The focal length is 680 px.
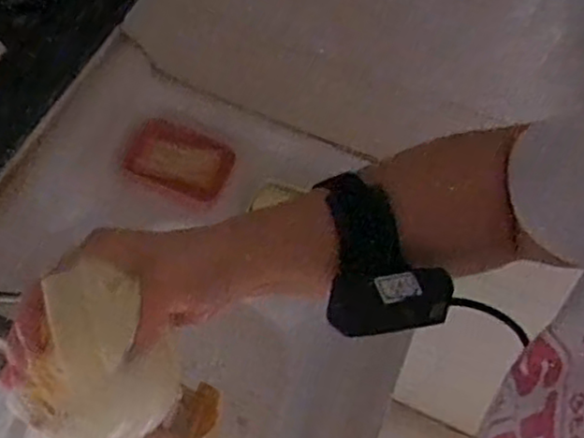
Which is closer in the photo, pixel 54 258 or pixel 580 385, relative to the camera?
pixel 580 385

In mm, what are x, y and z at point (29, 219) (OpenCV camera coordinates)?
(-292, 1, 729)

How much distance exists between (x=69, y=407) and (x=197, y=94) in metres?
0.577

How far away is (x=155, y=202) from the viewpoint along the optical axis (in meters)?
0.821

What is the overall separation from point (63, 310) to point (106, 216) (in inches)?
18.91

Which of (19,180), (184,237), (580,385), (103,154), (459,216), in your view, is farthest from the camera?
(103,154)

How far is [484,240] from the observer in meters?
0.447

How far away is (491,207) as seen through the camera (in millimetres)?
437

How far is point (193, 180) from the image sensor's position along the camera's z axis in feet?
2.773

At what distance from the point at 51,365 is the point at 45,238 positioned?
0.443 meters

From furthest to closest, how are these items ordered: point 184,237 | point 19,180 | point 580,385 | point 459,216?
point 19,180 → point 459,216 → point 184,237 → point 580,385

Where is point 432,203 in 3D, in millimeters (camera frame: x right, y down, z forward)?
(87, -10, 436)

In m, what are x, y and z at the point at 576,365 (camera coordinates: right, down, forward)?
(0.132, 0.068, 0.340)

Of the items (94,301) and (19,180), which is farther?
(19,180)

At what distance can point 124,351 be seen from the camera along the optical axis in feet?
1.112

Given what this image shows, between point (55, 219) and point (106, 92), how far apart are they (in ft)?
0.589

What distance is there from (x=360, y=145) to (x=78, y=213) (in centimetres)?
35.1

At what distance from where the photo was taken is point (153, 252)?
39.1cm

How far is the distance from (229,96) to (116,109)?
0.144 meters

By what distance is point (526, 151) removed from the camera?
413mm

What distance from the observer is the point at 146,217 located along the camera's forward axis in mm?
820

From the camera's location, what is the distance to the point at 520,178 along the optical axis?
41.8 centimetres
